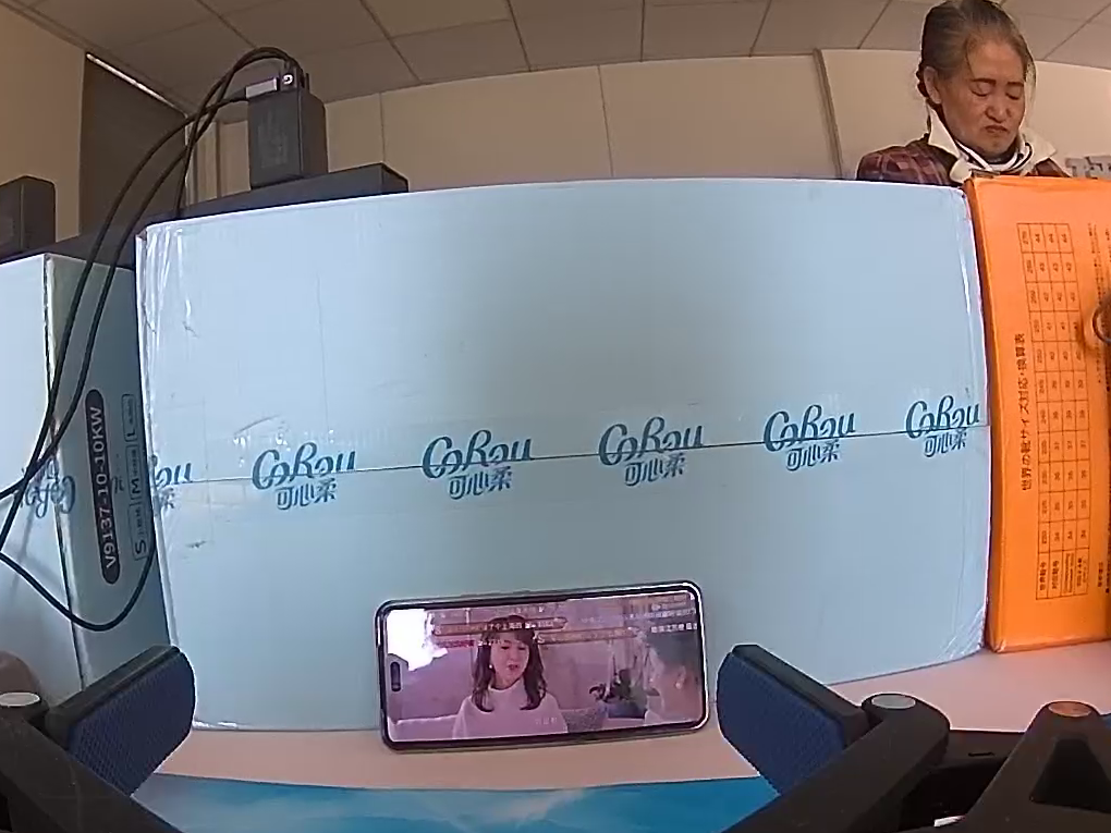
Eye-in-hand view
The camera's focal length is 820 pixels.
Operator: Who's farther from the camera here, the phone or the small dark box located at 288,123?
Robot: small dark box
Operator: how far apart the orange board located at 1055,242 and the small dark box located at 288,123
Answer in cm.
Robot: 48.8
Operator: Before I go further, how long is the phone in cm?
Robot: 16.5
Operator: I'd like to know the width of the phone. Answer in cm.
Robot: 7.5
